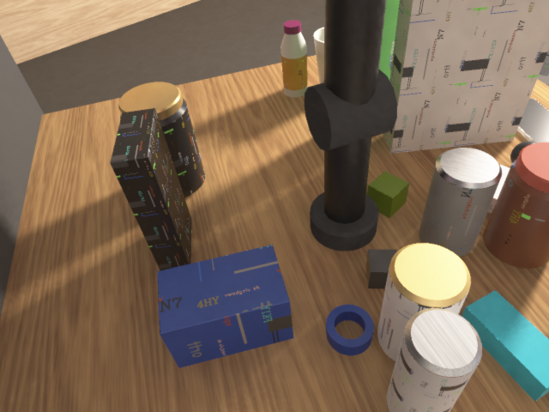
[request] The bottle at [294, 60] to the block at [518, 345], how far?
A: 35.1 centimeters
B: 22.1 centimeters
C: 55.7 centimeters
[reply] C
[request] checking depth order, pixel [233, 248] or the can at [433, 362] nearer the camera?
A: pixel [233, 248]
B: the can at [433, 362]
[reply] B
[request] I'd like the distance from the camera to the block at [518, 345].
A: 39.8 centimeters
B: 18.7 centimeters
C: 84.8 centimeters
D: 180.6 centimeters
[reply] A
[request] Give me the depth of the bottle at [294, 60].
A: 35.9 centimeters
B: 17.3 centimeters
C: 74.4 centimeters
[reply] C
